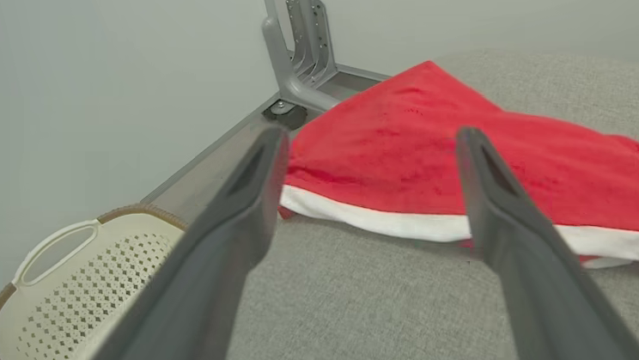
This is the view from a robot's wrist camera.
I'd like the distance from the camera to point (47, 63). Roughly 512 mm from the viewpoint.
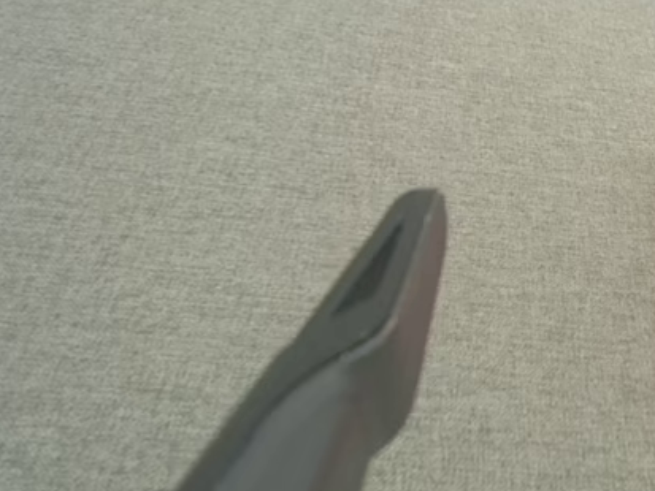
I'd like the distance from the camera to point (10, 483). Roughly 170 mm from the viewpoint.
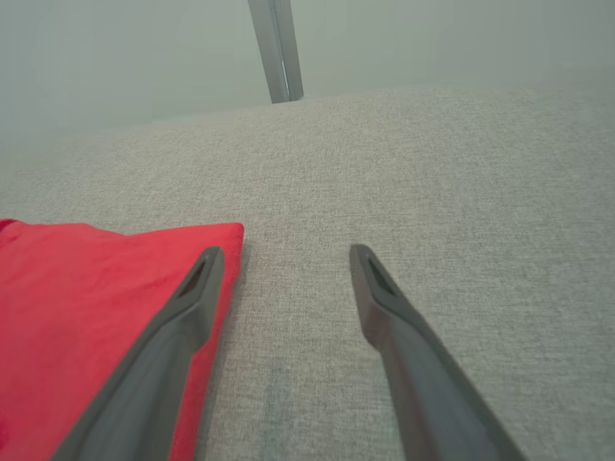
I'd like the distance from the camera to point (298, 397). Roughly 131 mm from the viewpoint.
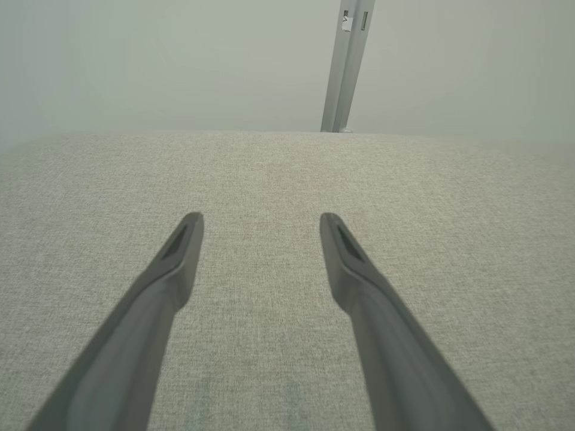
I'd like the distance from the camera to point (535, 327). Roughly 200 mm from the viewpoint.
